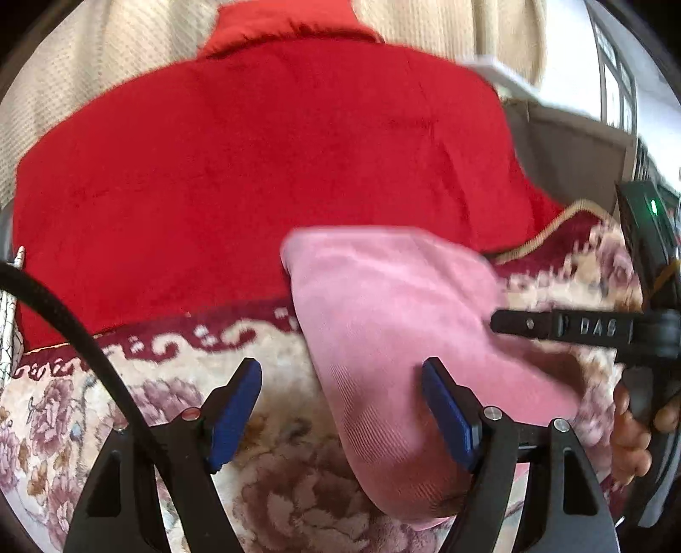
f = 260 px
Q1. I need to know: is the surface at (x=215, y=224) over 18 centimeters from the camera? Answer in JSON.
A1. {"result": true}

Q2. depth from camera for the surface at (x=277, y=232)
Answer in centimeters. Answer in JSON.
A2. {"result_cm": 37.2}

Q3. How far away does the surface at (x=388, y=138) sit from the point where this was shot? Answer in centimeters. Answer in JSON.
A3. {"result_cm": 39.4}

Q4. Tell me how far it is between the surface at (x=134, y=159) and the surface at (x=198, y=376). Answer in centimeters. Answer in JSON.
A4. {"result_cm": 39.7}

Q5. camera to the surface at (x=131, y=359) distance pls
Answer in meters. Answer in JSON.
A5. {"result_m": 0.231}

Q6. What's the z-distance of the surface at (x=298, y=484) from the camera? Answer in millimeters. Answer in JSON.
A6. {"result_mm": 147}

